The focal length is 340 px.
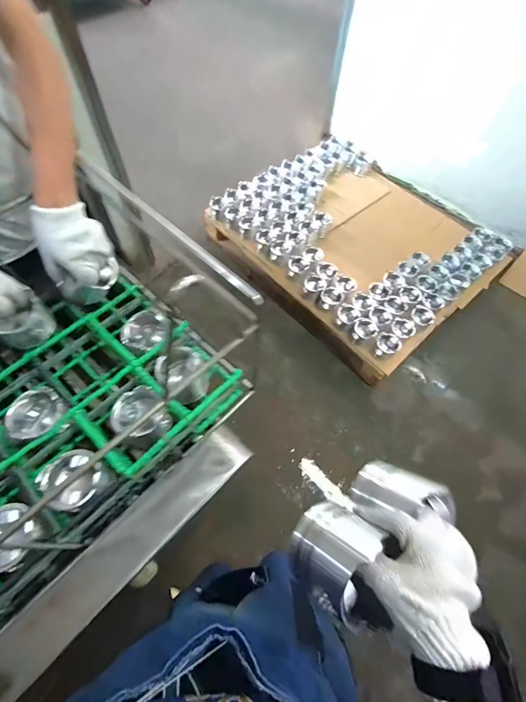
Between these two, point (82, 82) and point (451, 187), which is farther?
point (451, 187)

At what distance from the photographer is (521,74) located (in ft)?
5.295

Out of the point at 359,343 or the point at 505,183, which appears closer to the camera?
the point at 359,343

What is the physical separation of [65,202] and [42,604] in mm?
641

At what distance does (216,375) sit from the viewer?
29.09 inches

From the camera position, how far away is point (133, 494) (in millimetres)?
630

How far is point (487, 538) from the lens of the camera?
143.8 centimetres

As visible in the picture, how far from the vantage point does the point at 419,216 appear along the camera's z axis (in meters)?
1.779

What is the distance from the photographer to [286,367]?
4.813 feet

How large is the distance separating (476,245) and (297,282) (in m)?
0.894

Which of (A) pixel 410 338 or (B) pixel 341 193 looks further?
(B) pixel 341 193

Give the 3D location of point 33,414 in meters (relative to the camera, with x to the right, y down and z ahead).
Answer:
(-0.422, 0.117, 0.627)

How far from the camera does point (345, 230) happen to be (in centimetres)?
177.6

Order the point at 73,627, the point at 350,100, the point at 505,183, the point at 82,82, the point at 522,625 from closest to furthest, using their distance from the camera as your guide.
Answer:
the point at 73,627 → the point at 82,82 → the point at 522,625 → the point at 505,183 → the point at 350,100

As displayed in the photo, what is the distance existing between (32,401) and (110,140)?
3.372 ft

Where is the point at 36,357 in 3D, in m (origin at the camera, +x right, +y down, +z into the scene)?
(-0.488, 0.015, 0.737)

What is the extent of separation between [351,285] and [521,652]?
4.919 feet

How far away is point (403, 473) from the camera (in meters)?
0.405

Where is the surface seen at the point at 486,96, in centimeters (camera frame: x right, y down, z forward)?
(113.4, -128.8, 173.2)

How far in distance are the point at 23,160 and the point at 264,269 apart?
1.065 meters

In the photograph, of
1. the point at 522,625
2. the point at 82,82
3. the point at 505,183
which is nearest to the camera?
the point at 82,82

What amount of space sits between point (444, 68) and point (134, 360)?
2.204m

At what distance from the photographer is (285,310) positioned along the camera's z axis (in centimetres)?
161.7
